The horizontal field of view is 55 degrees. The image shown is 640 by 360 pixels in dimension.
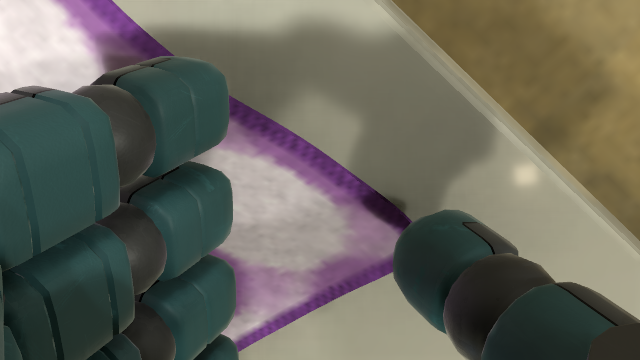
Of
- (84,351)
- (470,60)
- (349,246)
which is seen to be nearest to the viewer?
(84,351)

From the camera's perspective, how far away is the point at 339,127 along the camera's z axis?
18.4 centimetres

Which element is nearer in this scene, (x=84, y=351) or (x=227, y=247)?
(x=84, y=351)

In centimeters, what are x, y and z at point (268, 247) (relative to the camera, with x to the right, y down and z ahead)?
(-1.7, 2.2, 20.0)

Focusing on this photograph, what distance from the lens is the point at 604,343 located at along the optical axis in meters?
0.12

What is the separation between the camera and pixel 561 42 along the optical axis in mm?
1161

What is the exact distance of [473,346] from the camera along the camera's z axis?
14.0 cm

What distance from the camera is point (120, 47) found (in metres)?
0.17

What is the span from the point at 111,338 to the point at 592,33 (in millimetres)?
1204

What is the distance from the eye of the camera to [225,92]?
0.15 metres

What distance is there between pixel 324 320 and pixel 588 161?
1189 mm

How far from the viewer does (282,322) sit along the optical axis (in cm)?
21.1

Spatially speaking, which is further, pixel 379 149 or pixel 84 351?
pixel 379 149

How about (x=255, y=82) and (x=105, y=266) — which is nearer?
(x=105, y=266)

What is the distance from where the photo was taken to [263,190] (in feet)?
0.62

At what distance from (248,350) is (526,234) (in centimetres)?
10.5

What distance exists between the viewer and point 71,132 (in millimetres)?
108

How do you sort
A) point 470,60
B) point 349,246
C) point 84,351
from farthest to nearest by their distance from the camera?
point 470,60 > point 349,246 > point 84,351

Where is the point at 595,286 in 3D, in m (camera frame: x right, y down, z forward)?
(0.092, 0.036, 0.205)

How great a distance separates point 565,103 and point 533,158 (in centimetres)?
111.7

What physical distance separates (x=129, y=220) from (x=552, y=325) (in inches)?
3.65

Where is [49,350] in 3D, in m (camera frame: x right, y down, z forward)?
(-0.051, 0.032, 0.115)

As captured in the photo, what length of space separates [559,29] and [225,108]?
3.734ft
